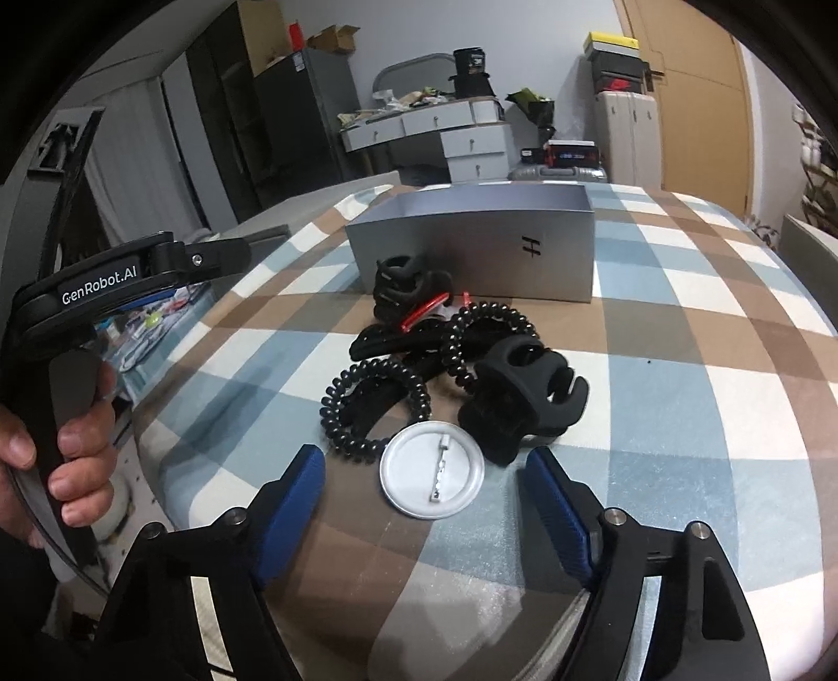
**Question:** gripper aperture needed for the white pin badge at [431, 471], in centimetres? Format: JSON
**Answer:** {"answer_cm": 4.2}

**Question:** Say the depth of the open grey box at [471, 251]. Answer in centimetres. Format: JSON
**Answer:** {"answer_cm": 20.8}

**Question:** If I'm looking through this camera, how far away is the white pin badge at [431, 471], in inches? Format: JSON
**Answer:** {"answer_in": 4.9}

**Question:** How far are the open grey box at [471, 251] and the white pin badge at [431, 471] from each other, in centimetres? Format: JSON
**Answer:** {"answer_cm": 14.7}

